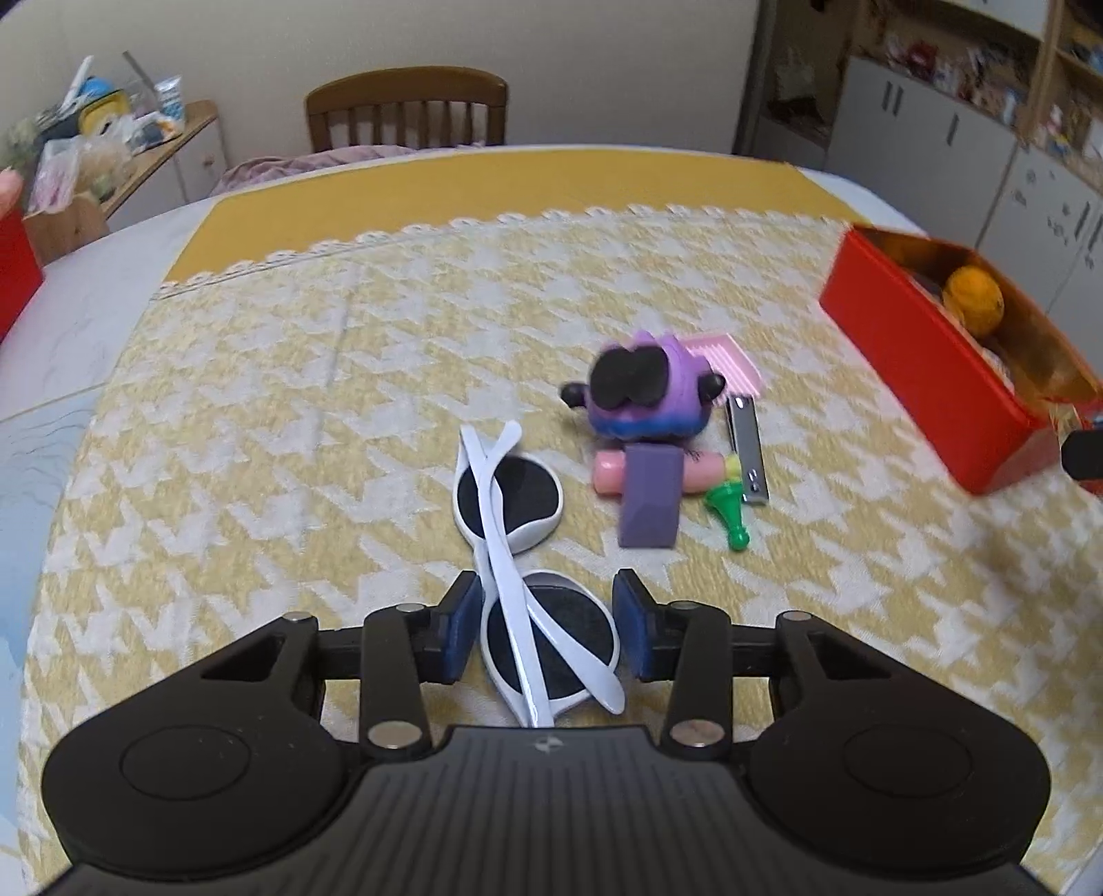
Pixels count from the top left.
With an aperture of 7 cm, is the gripper too narrow for the purple toy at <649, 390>? (yes/no)
Answer: No
which direction does the purple toy need to be dragged to reach the yellow patterned cloth at <266, 462>, right or left?
Answer: Left
To end up at the yellow patterned cloth at <266, 462>, should the green pawn be nudged left or right?
Answer: Left
